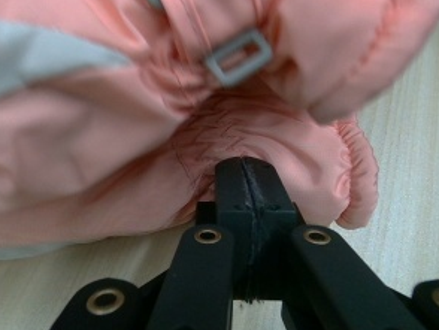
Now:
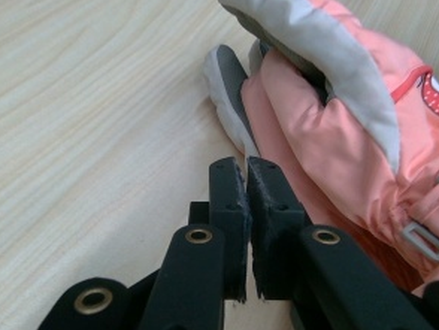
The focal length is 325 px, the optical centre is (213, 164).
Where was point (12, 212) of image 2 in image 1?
out of view
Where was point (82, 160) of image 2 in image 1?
out of view
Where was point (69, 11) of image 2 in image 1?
out of view
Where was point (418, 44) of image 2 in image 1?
out of view
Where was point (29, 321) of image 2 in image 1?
out of view
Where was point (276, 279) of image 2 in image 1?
on the gripper
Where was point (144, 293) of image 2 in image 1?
on the gripper
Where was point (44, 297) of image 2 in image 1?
out of view
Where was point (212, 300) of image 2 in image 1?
on the gripper
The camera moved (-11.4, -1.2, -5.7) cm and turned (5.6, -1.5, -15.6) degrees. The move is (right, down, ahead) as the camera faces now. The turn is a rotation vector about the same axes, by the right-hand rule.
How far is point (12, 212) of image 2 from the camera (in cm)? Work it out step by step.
In image 1: out of view, so can't triangulate
Depth by eye ≈ 16.4 cm
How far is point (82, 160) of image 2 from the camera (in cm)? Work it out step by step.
In image 1: out of view, so can't triangulate
Depth by eye ≈ 18.4 cm
